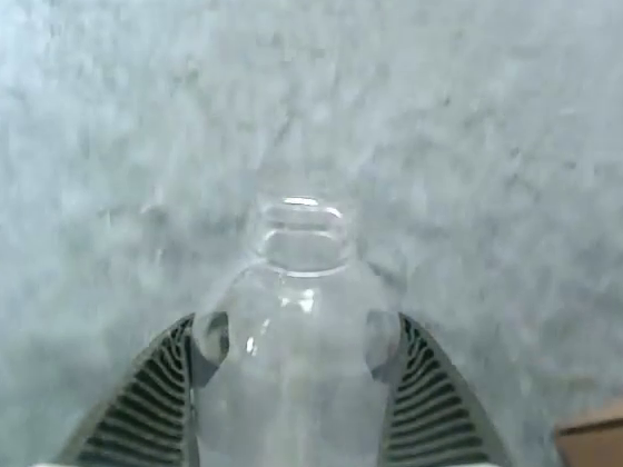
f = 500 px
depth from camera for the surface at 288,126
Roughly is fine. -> 24 centimetres
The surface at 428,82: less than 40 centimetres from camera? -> Yes
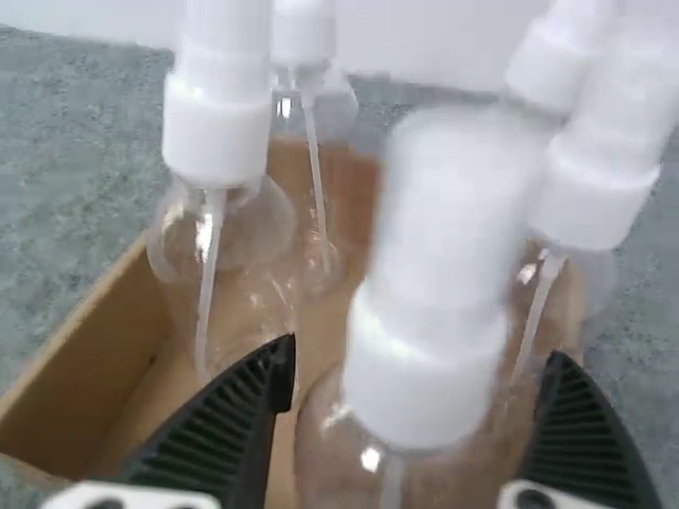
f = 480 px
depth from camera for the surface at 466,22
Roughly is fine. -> 33 centimetres
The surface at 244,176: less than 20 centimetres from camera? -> Yes
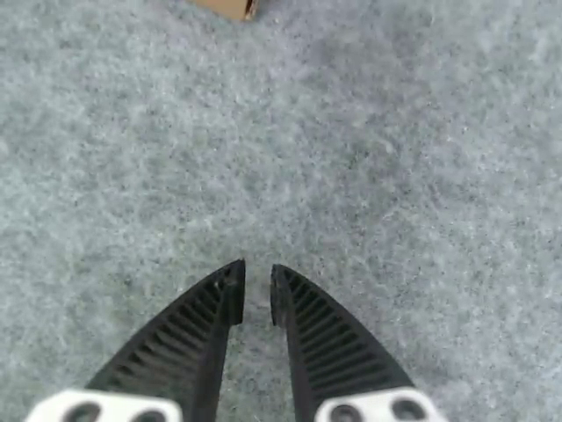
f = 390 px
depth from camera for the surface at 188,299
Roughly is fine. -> 11 centimetres
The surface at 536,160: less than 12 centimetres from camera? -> No
